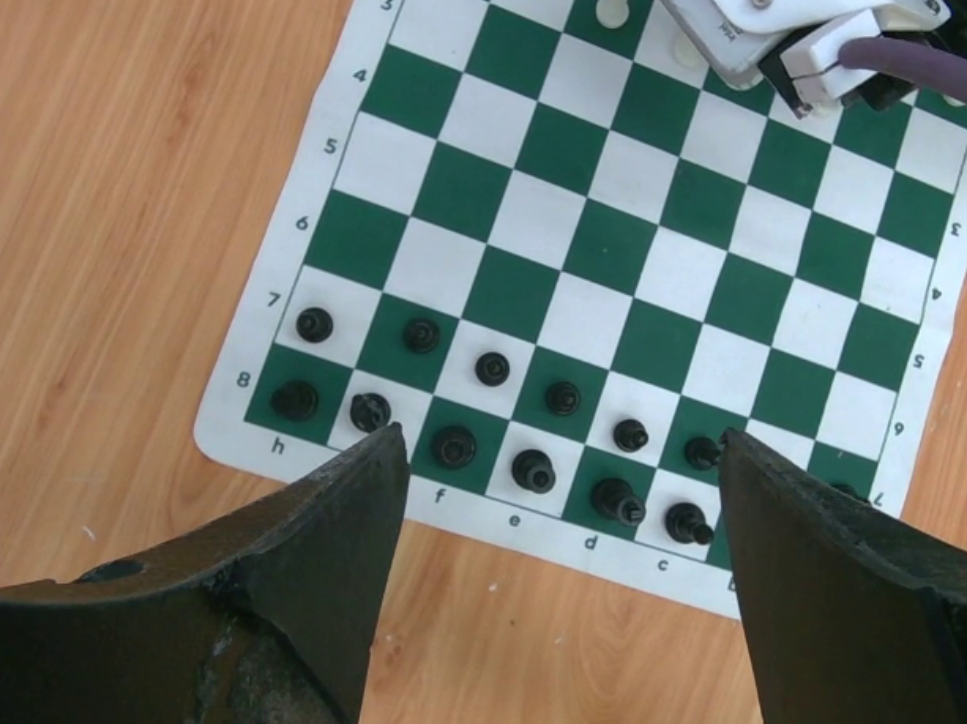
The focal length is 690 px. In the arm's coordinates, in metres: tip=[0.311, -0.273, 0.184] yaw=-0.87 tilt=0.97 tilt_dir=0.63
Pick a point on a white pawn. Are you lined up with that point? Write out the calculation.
White pawn: pixel (609, 10)
Where the gripper would land if it went straight down: (519, 428)
Gap right in the image: about 0.038 m
Gap up in the image: about 0.202 m
Image right, in the arm's axes = (cos(yaw), sin(yaw)) = (cos(-0.87), sin(-0.87)) = (0.645, -0.764)
Image up, in the arm's axes = (-sin(yaw), cos(yaw)) = (0.764, 0.645)
Move = gap right * image right + gap up * image up = 0.038 * (0.645, -0.764) + 0.202 * (0.764, 0.645) = (0.179, 0.101) m
Goal = tip + move = (0.311, -0.273) + (0.179, 0.101) = (0.490, -0.172) m
Distance to move = sqrt(0.179^2 + 0.101^2) = 0.206 m
Lined up (within 0.02 m)? 0.206 >= 0.02, so no
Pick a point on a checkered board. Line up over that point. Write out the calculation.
Checkered board: pixel (698, 253)
Where the gripper would land if it went straight down: (519, 428)
Gap right in the image: about 0.086 m
Gap up in the image: about 0.087 m
Image right, in the arm's axes = (cos(yaw), sin(yaw)) = (cos(-0.87), sin(-0.87)) = (0.645, -0.764)
Image up, in the arm's axes = (-sin(yaw), cos(yaw)) = (0.764, 0.645)
Move = gap right * image right + gap up * image up = 0.086 * (0.645, -0.764) + 0.087 * (0.764, 0.645) = (0.122, -0.010) m
Goal = tip + move = (0.311, -0.273) + (0.122, -0.010) = (0.433, -0.283) m
Distance to move = sqrt(0.122^2 + (-0.010)^2) = 0.122 m
Already lined up (within 0.02 m)? 0.122 >= 0.02, so no
